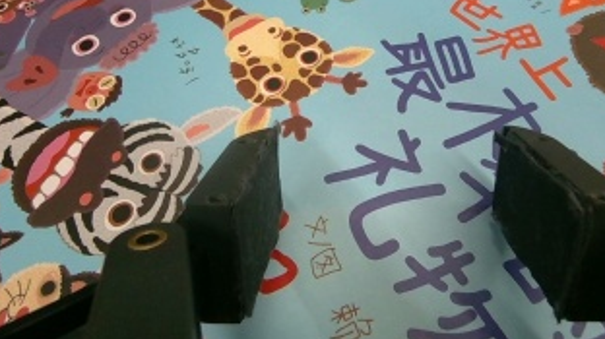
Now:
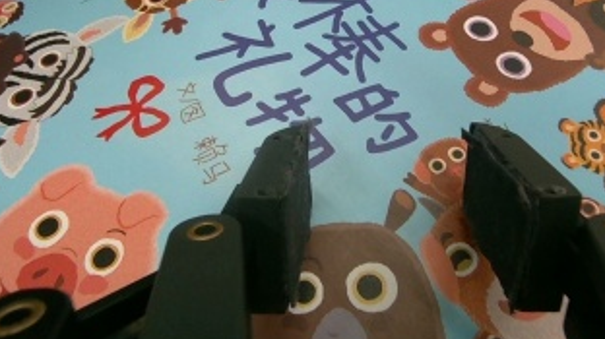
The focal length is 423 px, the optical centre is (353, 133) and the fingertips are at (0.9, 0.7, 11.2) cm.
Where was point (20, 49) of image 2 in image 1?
[118, 143]
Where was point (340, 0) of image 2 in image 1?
[498, 110]
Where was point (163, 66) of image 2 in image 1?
[286, 188]
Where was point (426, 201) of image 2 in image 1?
out of view
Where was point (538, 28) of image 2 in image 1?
out of view
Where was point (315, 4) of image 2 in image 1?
[467, 113]
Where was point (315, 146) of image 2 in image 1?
[485, 336]
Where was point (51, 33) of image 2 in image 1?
[152, 125]
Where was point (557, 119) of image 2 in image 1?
out of view
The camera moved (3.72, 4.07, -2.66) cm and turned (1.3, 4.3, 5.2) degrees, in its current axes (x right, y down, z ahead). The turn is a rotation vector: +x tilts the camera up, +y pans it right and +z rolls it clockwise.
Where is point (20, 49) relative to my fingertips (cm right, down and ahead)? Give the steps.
Match in image 1: (118, 143)
Lens distortion: small
With the camera's turn undone = (118, 143) rotated by (-1.3, -4.3, -5.2) degrees = (77, 177)
Parallax in y = 177 - 49 = 128 px
Pixels from centre = 177 - 133 = 44 px
Depth = (focal length * move down - pixels from centre * move ahead) / parallax = (423 * 4.07 - 44 * (-2.66)) / 128 = (1721.61 - (-117.04)) / 128 = 1838.65 / 128 = 14.4 cm
Right of the camera ≈ -11.5 cm
Down from the camera ≈ -2.9 cm
Offset = (right, down, depth) - fingertips = (-11.5, -2.9, 14.4) - (0.9, 0.7, 11.2) = (-12.4, -3.6, 3.2) cm
Would closing now pinch that exact spot? no
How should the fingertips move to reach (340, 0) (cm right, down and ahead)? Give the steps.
Match in image 1: (498, 110)
Lens distortion: small
With the camera's turn undone = (498, 110) rotated by (-1.3, -4.3, -5.2) degrees = (461, 109)
Parallax in x = 461 - 340 = 121 px
Pixels from centre = 461 - 353 = 108 px
Depth = (focal length * move right - pixels from centre * move ahead) / parallax = (423 * 3.72 - 108 * (-2.66)) / 121 = (1573.56 - (-287.28)) / 121 = 1860.84 / 121 = 15.4 cm
Right of the camera = (x - centre x) * depth / focal length = (340 - 353) * 15.4 / 423 = -0.5 cm
Down from the camera = (y - centre y) * depth / focal length = (0 - 133) * 15.4 / 423 = -4.8 cm
Offset = (right, down, depth) - fingertips = (-0.5, -4.8, 15.4) - (0.9, 0.7, 11.2) = (-1.4, -5.5, 4.2) cm
Would closing now pinch that exact spot? no
